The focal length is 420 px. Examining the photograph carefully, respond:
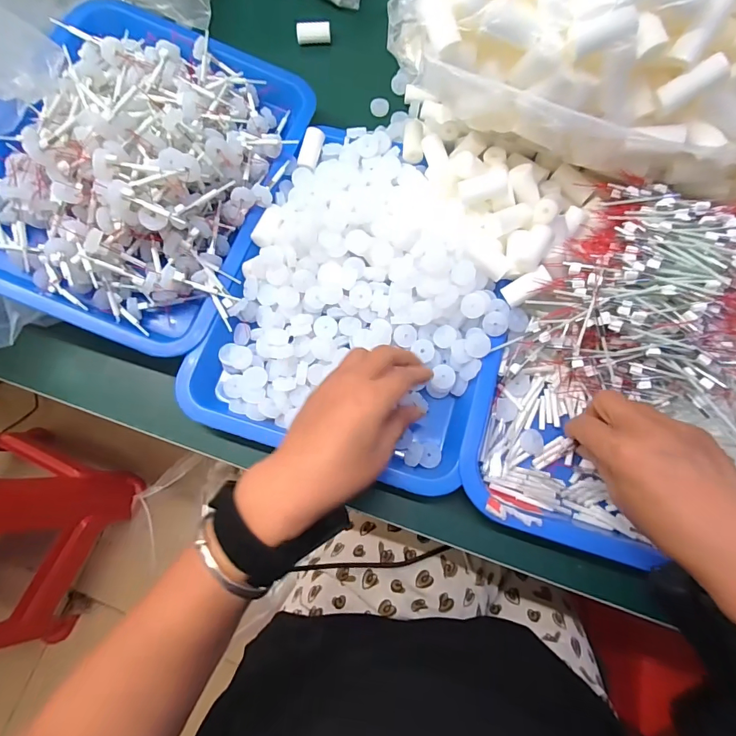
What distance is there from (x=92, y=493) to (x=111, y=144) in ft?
2.87

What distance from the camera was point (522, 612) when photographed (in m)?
0.47

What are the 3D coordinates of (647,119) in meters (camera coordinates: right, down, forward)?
(0.223, -0.198, 0.327)

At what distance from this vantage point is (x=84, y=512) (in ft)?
3.02

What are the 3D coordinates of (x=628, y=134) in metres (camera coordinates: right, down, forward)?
(0.203, -0.182, 0.321)

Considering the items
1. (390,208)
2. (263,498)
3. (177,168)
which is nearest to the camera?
(263,498)

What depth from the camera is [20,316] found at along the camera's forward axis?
0.39 meters

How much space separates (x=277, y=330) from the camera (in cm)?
37.3

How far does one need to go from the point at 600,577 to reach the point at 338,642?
22.9 centimetres

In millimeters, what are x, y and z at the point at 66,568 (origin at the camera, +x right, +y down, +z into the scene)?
(-650, 433, 908)

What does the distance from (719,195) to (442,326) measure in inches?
10.24

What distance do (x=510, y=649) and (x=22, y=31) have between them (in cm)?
78.8

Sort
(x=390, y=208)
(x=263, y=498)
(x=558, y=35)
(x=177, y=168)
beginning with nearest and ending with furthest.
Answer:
(x=263, y=498) → (x=558, y=35) → (x=177, y=168) → (x=390, y=208)

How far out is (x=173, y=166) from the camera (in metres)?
0.33

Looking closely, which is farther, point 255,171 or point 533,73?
point 255,171

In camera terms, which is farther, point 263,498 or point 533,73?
point 533,73

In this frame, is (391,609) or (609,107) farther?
(391,609)

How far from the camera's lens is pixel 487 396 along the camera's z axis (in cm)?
34.8

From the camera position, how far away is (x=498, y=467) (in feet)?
1.16

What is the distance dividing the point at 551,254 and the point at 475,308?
0.08m

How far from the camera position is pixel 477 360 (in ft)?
1.16

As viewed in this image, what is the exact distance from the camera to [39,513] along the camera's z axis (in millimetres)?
837

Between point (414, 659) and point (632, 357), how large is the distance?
319 mm
